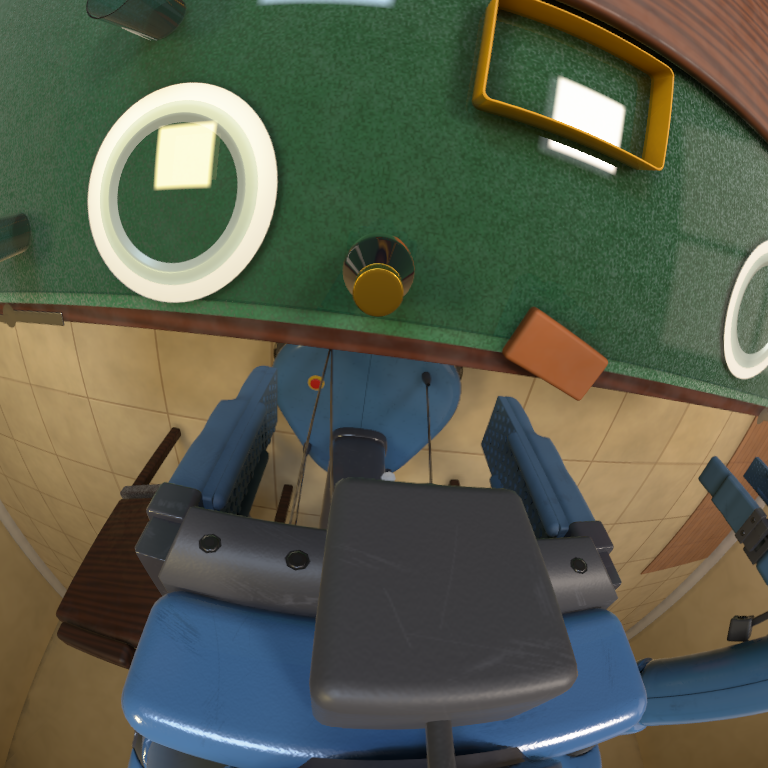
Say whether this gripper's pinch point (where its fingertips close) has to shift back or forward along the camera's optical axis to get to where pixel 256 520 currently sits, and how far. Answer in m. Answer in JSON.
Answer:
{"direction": "back", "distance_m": 0.089}

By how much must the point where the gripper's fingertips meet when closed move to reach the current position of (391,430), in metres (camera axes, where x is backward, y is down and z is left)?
(-0.955, 0.132, -0.022)

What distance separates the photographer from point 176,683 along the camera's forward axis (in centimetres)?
3.5

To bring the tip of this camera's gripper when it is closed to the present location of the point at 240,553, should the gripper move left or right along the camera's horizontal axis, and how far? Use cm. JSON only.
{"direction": "left", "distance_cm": 2.8}

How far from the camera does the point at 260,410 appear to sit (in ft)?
0.394

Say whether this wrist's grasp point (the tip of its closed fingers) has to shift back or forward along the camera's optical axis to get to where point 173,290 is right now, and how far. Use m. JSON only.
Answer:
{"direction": "forward", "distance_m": 0.212}

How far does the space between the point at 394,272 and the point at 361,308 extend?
0.037 m

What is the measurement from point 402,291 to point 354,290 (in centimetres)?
3.5

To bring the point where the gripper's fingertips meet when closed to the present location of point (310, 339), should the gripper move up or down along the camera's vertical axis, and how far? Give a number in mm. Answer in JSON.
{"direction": "up", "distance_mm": 63}

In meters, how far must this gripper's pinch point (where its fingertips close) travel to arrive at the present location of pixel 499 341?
0.296

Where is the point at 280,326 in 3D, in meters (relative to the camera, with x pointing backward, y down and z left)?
(-0.411, -0.067, 0.121)

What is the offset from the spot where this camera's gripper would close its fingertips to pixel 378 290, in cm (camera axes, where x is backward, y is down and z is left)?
(-10.3, -7.9, 0.5)

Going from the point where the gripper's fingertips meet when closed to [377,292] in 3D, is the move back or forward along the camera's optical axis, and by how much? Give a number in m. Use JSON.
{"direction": "forward", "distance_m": 0.104}

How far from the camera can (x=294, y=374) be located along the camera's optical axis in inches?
39.99

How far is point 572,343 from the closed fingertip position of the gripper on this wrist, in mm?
335

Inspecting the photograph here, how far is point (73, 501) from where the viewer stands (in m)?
1.777

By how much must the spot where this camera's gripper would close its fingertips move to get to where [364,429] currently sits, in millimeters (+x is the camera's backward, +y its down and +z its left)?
(-948, 128, 61)

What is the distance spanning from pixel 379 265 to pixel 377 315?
38mm

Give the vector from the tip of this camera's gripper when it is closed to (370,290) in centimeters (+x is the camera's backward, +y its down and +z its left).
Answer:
(-10.3, -7.9, 1.1)

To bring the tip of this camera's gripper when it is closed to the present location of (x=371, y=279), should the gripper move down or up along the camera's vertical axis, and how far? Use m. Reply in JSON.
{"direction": "up", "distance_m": 0.087}
